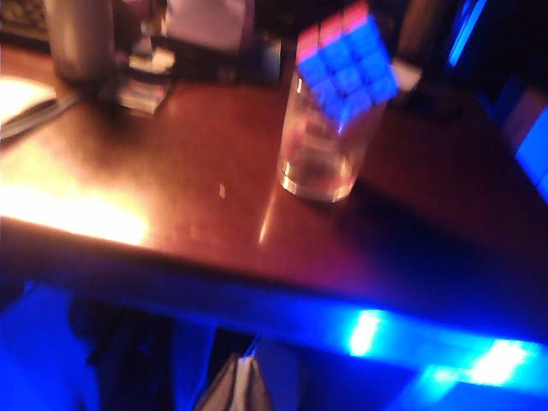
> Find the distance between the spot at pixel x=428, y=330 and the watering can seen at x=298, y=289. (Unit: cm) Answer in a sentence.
I don't see a watering can.
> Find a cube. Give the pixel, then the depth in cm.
x=347, y=64, 27.7 centimetres
